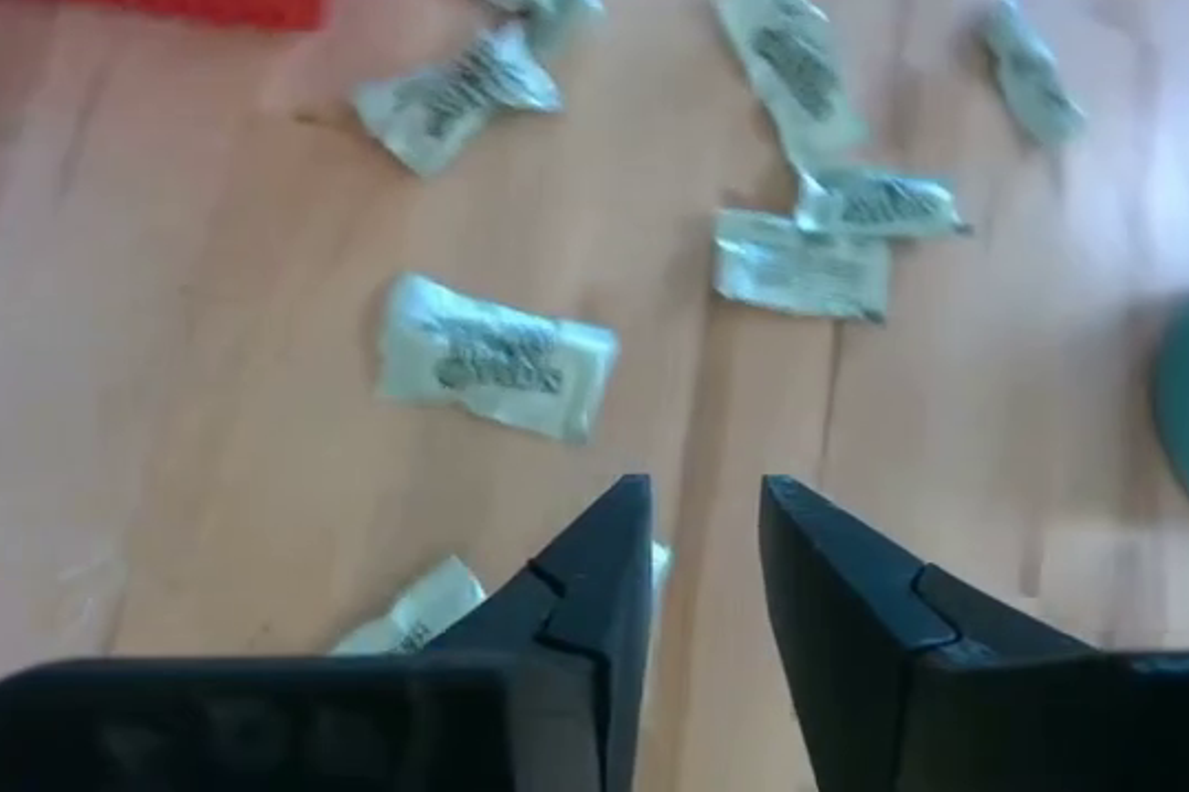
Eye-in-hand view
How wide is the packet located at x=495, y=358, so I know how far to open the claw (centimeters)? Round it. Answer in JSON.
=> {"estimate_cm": 3}
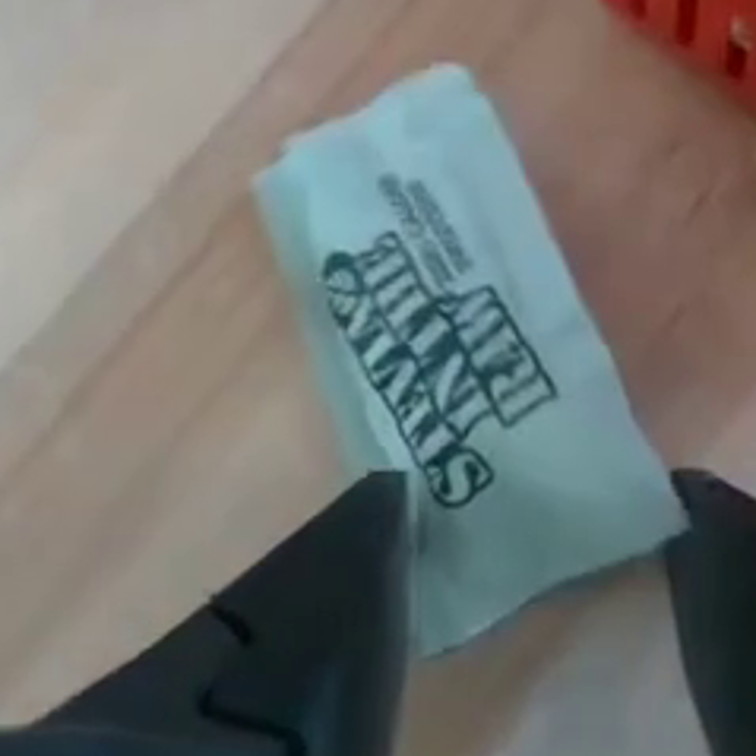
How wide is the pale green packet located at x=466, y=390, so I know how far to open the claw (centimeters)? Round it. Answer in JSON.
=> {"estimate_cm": 3}
